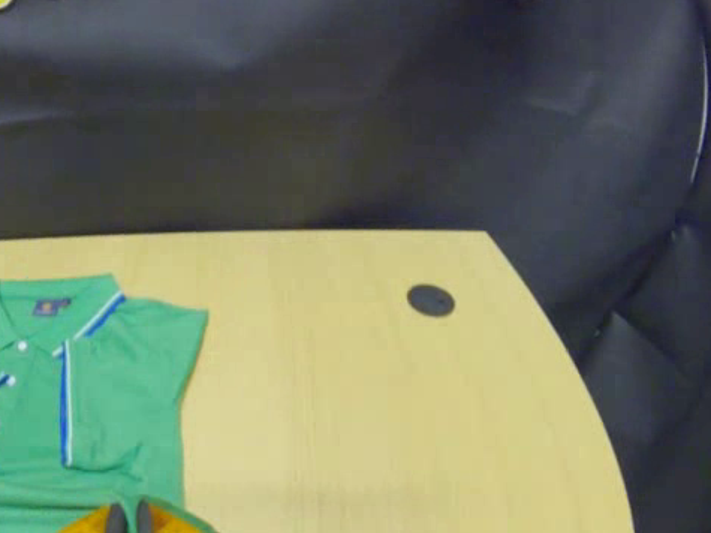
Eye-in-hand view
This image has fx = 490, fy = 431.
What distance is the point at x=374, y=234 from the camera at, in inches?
25.1 in, roughly.

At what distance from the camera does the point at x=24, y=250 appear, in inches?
It's about 19.8 in away.

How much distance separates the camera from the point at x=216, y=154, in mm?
It's 526 mm away.

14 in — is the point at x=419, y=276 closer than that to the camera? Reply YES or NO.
NO.

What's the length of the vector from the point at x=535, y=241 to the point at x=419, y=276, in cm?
It's about 24.6 cm.

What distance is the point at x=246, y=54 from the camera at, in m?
0.460 m, roughly.

